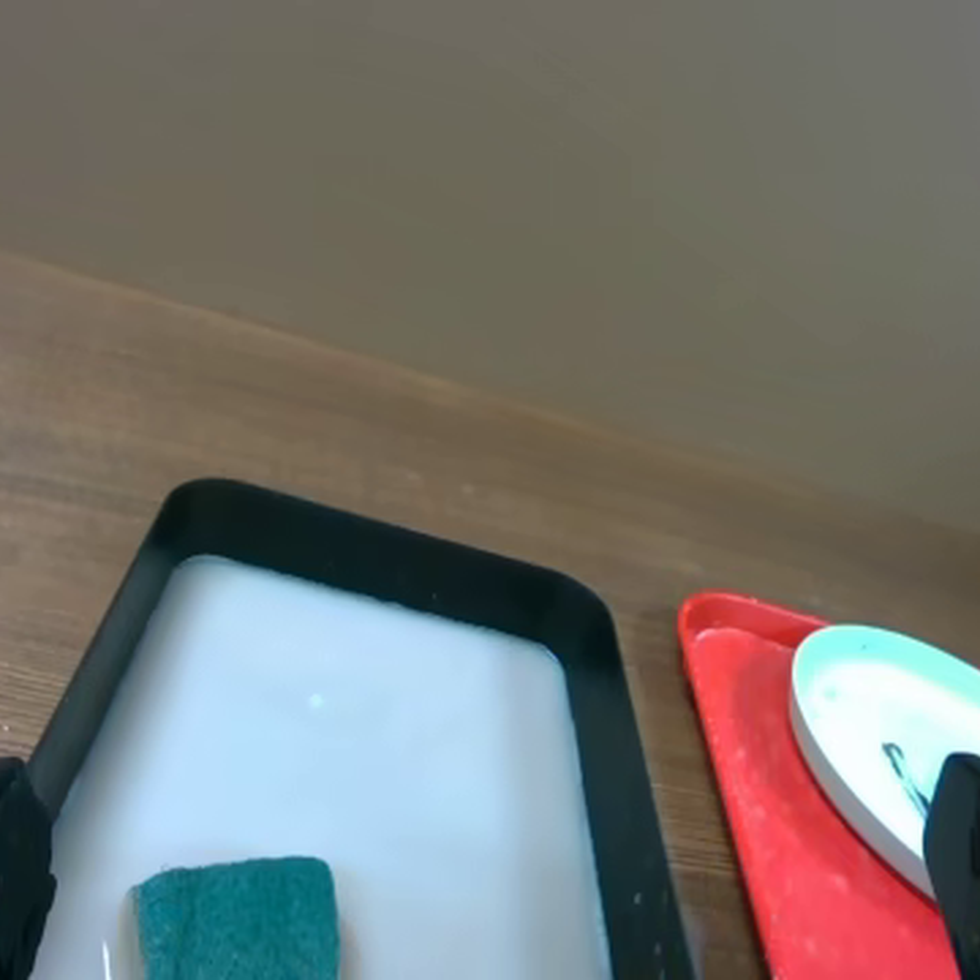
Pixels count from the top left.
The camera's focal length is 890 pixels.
(1) Depth of the red tray at pixel 747,777 from the viewer?
Solution: 373 mm
(2) Depth of the blue plate at pixel 924,749 from the viewer?
Solution: 433 mm
(3) gripper to the blue plate at pixel 924,749: go left or go right?
Solution: right
(4) distance left right from fingers to the red tray at pixel 747,777?
Solution: right by 108 mm
